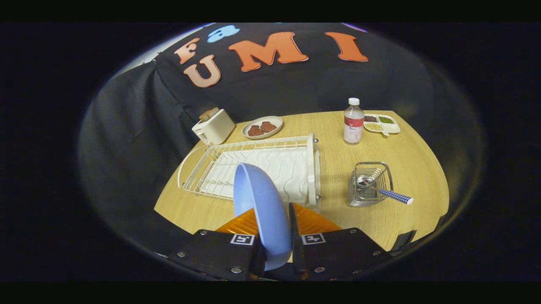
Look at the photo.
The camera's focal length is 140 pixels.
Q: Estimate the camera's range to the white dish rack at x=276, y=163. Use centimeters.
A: 42.6 cm.
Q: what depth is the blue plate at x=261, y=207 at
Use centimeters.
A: 9.8 cm.
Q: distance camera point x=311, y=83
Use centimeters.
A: 53.0 cm.
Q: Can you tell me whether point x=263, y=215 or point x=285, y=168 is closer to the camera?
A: Point x=263, y=215.
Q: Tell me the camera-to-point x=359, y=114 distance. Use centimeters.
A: 30.8 cm.
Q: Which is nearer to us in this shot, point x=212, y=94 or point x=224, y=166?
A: Point x=224, y=166.
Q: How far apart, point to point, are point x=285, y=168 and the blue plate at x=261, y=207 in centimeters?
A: 30.5 cm.
